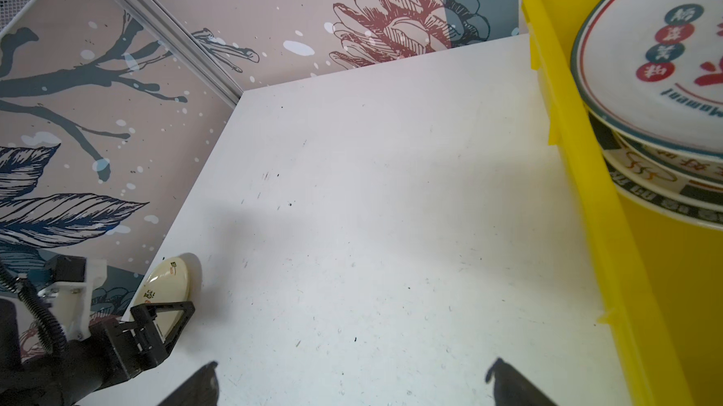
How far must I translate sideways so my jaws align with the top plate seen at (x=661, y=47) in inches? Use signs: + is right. +8.4
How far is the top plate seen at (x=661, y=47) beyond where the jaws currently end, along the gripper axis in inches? 6.2
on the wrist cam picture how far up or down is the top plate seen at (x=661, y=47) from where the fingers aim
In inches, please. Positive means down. -4.0
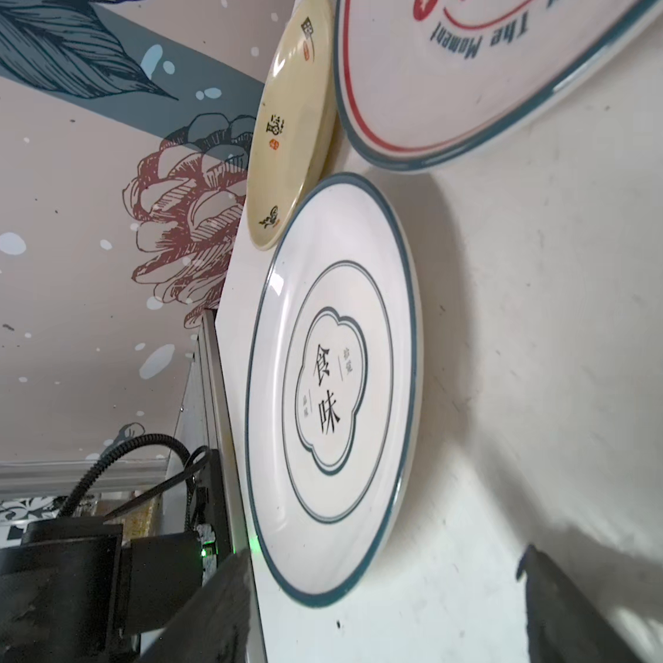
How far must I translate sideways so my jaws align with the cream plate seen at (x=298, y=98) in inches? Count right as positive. -2.4
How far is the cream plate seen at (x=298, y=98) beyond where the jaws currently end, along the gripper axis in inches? 10.7
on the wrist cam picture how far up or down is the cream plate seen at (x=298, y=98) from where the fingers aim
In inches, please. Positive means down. -4.3
